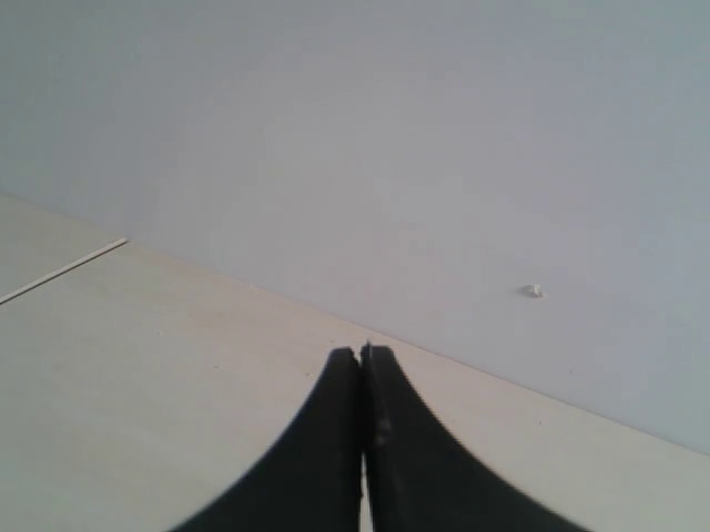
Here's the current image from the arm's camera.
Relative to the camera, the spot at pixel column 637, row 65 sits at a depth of 56.8 cm.
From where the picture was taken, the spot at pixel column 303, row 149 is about 64.1 cm away.
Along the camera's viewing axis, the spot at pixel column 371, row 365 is 11.0 cm out.
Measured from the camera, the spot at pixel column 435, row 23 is 57.8 cm away.
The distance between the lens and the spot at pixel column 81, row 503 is 36.0 cm.
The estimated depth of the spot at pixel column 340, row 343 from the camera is 66.2 cm.
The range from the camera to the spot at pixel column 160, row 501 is 38.3 cm.
